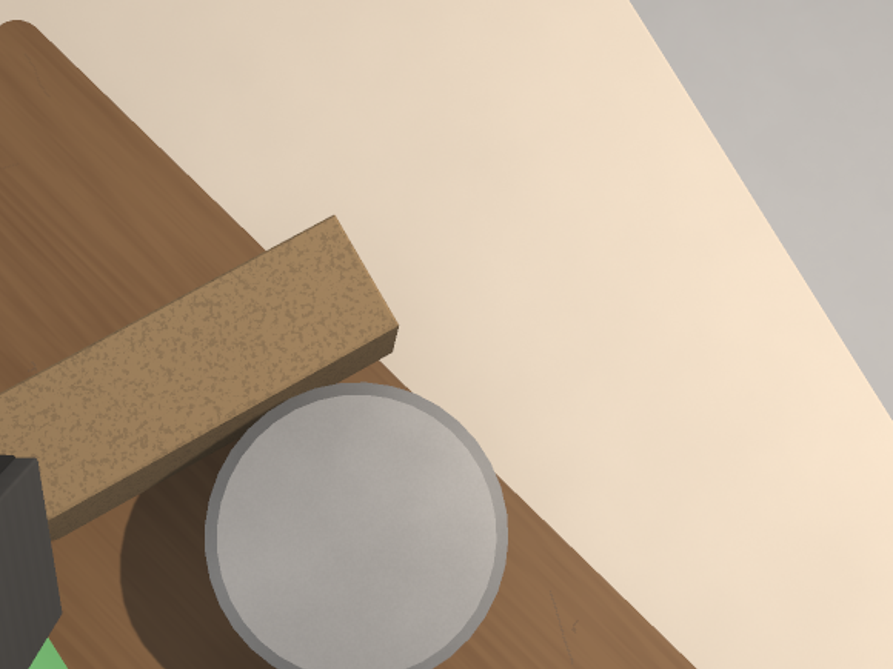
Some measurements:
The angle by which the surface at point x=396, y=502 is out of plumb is 90°.
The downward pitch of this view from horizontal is 78°.
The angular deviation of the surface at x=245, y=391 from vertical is 90°.
